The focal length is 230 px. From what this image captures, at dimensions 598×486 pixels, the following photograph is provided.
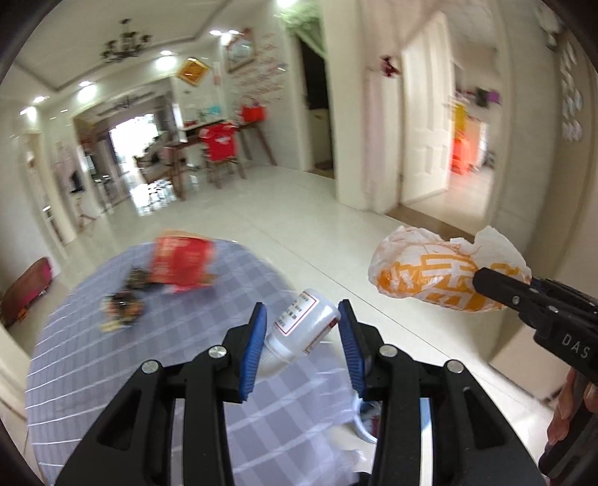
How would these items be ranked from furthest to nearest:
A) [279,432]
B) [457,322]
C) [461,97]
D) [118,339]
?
[461,97] → [457,322] → [118,339] → [279,432]

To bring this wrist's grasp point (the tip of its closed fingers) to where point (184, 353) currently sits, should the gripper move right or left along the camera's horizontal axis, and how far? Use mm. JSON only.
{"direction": "left", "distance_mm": 131}

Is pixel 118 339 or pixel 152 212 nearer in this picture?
pixel 118 339

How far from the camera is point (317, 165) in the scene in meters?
2.906

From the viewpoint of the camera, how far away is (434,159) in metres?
1.785

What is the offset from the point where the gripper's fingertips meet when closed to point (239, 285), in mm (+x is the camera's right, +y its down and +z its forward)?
(-83, 13, 173)

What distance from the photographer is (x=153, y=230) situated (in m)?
2.089

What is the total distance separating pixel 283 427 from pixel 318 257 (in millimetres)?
1300

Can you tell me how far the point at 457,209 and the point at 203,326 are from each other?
2.229m

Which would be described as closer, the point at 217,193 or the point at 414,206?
the point at 414,206

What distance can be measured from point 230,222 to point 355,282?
1263 millimetres

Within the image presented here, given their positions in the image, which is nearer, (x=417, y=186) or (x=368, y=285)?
(x=368, y=285)

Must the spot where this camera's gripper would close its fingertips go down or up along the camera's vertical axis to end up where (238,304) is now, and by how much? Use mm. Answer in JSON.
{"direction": "down", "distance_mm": 34}

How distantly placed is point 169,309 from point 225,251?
0.452ft

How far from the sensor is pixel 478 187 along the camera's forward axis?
217.8 centimetres

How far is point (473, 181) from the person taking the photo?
7.598 feet

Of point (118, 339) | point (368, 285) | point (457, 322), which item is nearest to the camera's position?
point (118, 339)

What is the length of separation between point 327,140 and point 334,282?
91.90 inches

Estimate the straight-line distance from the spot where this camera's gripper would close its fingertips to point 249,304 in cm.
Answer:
16.0

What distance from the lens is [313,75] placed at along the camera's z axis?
2105 mm

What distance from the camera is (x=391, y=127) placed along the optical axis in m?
1.395

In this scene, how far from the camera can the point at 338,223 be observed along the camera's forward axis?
5.748 feet

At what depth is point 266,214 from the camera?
6.569ft

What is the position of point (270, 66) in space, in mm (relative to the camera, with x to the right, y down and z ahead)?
(-389, -2325, 2215)

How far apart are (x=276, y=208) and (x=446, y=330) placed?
1.682 metres

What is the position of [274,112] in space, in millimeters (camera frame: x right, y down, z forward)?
(-339, -1806, 2630)

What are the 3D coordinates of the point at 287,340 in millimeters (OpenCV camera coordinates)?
(-6, 42, 101)
